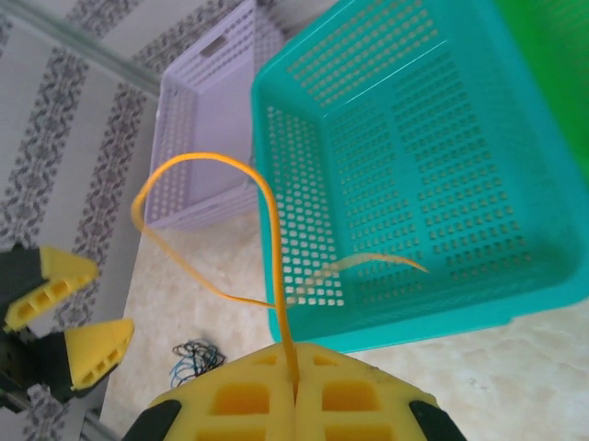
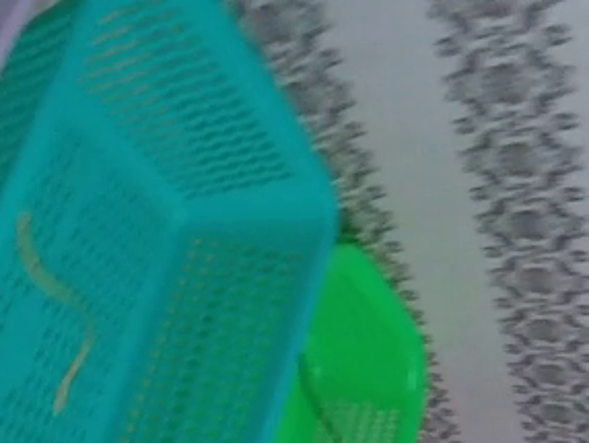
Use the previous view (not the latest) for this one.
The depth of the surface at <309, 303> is 37.0 centimetres.
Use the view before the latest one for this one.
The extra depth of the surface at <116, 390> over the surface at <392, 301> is 30.1 centimetres.
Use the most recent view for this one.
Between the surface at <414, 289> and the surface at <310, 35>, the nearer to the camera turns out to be the surface at <310, 35>.
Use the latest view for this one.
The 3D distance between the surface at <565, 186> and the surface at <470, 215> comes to 7.0 centimetres.
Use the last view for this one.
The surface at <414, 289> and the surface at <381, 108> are 18.9 centimetres apart.
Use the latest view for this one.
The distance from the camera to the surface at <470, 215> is 61.1 centimetres.
